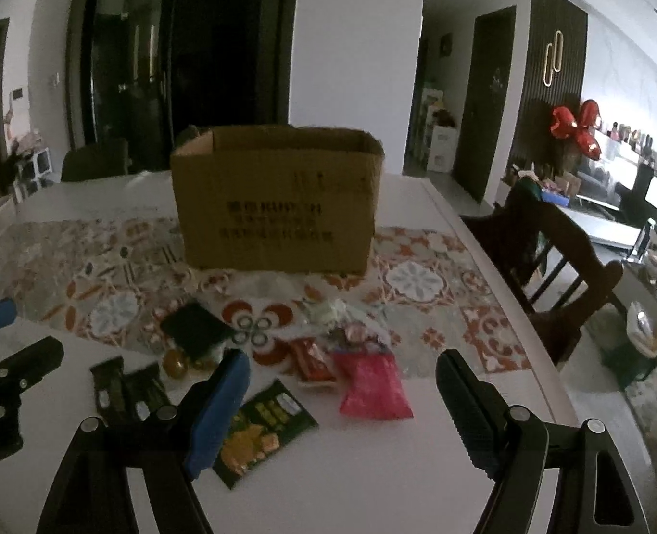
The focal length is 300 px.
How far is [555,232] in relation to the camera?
448mm

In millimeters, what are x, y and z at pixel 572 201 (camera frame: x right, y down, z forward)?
(2090, -576, 1876)

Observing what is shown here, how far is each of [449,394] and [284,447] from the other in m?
0.149

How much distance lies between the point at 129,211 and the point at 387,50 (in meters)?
1.272

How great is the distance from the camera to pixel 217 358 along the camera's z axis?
23.9cm

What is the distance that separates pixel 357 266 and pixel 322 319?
92 millimetres

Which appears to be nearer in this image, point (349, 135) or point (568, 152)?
point (349, 135)

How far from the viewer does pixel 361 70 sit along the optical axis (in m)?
1.165

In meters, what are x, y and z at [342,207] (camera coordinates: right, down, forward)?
(0.015, -0.063, 0.307)

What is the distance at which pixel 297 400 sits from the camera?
0.704 ft

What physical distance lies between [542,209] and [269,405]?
2.011 feet

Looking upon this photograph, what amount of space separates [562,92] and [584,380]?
223.8cm

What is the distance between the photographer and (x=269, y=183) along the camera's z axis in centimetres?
29.0

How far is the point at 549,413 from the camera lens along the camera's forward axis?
0.647 feet

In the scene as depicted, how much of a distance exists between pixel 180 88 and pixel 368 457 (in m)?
1.825

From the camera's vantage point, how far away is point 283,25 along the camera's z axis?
1.023 meters

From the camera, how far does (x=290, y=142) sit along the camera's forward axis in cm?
39.6

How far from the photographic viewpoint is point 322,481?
166 millimetres

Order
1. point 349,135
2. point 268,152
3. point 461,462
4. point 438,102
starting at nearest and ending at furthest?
point 461,462 < point 268,152 < point 349,135 < point 438,102

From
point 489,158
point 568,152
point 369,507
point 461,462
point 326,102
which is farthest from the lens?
point 489,158

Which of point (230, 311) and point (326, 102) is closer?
point (230, 311)

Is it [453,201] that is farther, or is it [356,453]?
[453,201]

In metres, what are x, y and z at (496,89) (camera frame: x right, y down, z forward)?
(1.590, -1.727, 2.150)
